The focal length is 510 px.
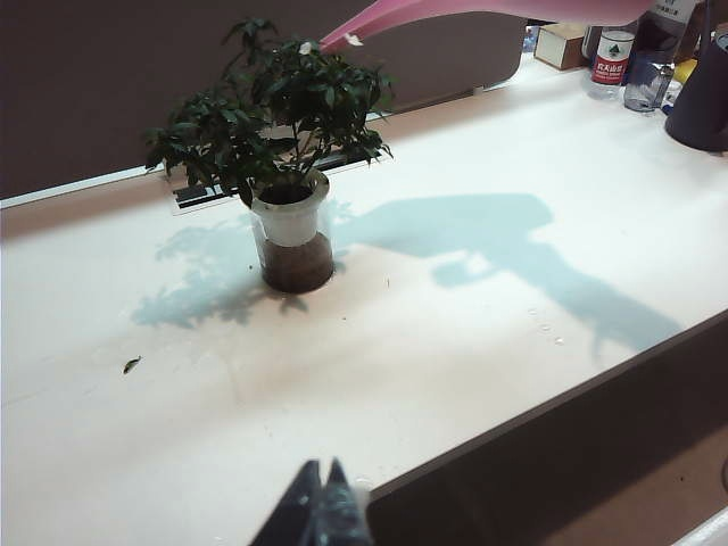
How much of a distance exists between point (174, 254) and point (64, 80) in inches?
12.12

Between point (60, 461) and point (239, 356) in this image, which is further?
point (239, 356)

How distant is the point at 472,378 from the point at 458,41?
0.756m

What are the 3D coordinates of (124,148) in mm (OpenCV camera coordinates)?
(-423, -214, 882)

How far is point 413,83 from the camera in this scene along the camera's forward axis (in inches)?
42.17

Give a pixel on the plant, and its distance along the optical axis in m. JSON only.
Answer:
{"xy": [279, 115], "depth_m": 0.527}

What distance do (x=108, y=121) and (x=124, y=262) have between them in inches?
10.03

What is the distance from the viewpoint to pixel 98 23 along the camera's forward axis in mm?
742

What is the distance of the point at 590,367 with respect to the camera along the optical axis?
60.1 centimetres

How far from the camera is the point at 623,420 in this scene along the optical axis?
1.303 m

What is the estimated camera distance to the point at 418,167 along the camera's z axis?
94.4 centimetres

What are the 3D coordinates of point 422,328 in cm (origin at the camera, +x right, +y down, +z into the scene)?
(6.2, 6.8, 65.0)

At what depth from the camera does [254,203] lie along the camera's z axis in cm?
61.4

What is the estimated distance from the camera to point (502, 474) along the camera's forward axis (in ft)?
3.946

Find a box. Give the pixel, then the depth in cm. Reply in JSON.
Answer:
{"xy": [560, 44], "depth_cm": 126.3}

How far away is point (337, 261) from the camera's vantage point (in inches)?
29.45

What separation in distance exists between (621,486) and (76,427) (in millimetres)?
1127

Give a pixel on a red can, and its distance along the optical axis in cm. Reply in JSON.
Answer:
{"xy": [614, 58], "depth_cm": 108.7}

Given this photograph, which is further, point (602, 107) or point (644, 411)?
point (644, 411)

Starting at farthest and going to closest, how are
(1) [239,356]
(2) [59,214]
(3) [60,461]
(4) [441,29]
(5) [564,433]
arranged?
(5) [564,433] > (4) [441,29] > (2) [59,214] > (1) [239,356] > (3) [60,461]
